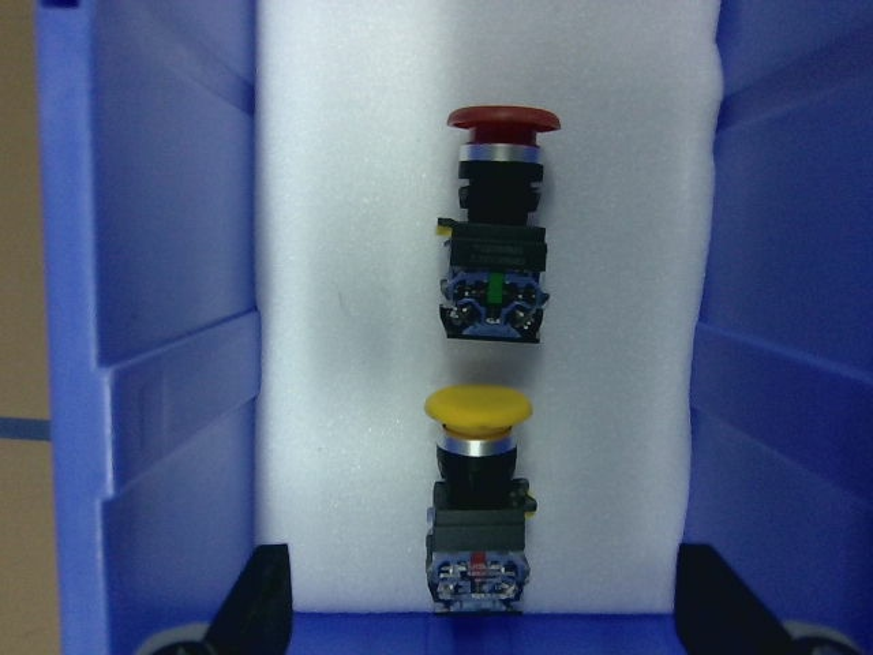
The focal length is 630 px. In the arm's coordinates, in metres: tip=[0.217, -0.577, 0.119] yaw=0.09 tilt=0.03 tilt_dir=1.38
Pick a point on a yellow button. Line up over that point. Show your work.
Yellow button: pixel (474, 410)
Spot straight below the gripper: (475, 478)
Error right in the picture ≈ 0.000 m
Error up in the picture ≈ 0.024 m
Picture right, in the arm's axes = (cos(yaw), sin(yaw)) = (cos(0.09), sin(0.09)) = (0.996, 0.090)
Picture up, in the arm's axes = (-sin(yaw), cos(yaw)) = (-0.090, 0.996)
Move = error right × picture right + error up × picture up = 0.000 × (0.996, 0.090) + 0.024 × (-0.090, 0.996) = (-0.002, 0.024) m
New position = tip + move = (0.217, -0.577) + (-0.002, 0.024) = (0.215, -0.553) m
Distance to move = √((-0.002)² + 0.024²) = 0.024 m
Lined up before moving (within 0.02 m)? 0.024 ≥ 0.02, so no
